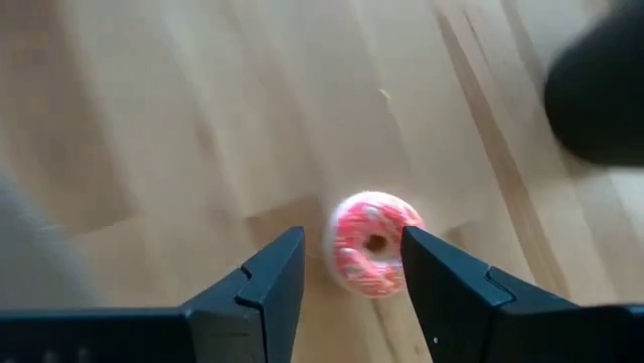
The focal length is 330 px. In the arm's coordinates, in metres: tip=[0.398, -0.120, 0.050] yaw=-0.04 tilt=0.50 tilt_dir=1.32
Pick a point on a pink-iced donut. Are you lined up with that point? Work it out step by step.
Pink-iced donut: pixel (369, 218)
Going straight down, the gripper lands at: (341, 235)
Gap right in the image ~ 0.013 m
Gap up in the image ~ 0.008 m
Image right, in the arm's axes = (cos(yaw), sin(yaw)) = (cos(-0.04), sin(-0.04)) = (0.999, -0.040)
Image up, in the arm's axes = (-sin(yaw), cos(yaw)) = (0.040, 0.999)
Move = gap right * image right + gap up * image up = 0.013 * (0.999, -0.040) + 0.008 * (0.040, 0.999) = (0.013, 0.007) m
Target = tip + move = (0.398, -0.120) + (0.013, 0.007) = (0.411, -0.113) m
Distance to move = sqrt(0.013**2 + 0.007**2) = 0.015 m
Lined up (within 0.02 m)? 0.015 < 0.02, so yes
